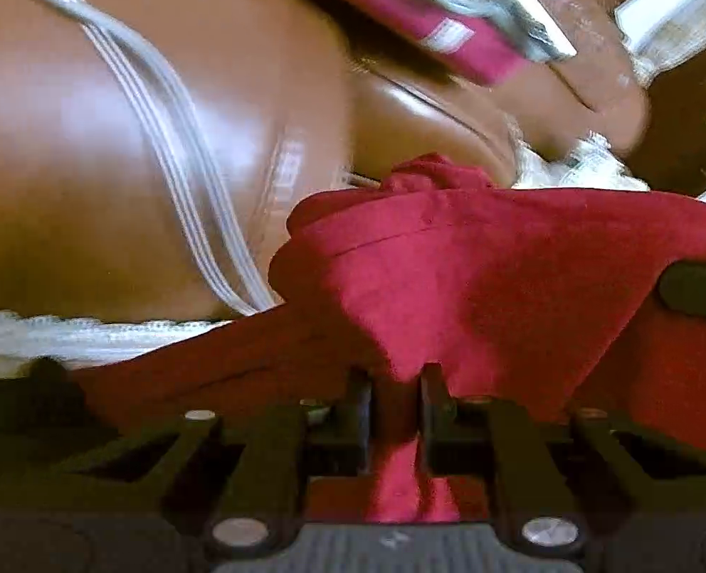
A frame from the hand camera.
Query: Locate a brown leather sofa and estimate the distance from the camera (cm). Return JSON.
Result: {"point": [0, 97], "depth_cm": 23.8}
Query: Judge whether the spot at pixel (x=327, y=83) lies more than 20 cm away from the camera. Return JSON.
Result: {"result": true}
